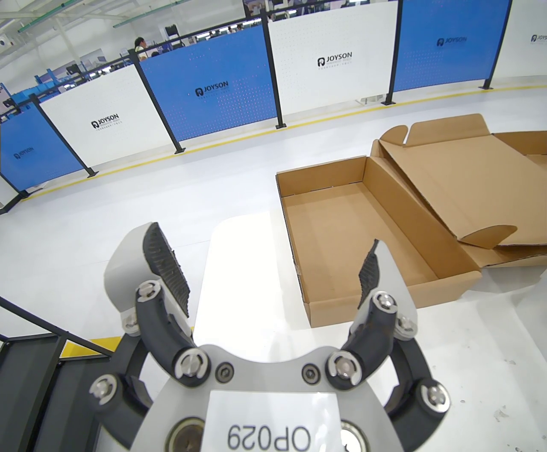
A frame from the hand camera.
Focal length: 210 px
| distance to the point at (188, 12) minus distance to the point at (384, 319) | 8 feet |
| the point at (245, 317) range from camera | 1 foot |
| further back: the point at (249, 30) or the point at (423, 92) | the point at (423, 92) |
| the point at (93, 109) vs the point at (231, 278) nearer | the point at (231, 278) |
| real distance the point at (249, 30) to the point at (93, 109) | 7 feet |
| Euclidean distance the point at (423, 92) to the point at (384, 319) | 13 feet |
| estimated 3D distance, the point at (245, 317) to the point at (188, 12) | 13 feet |
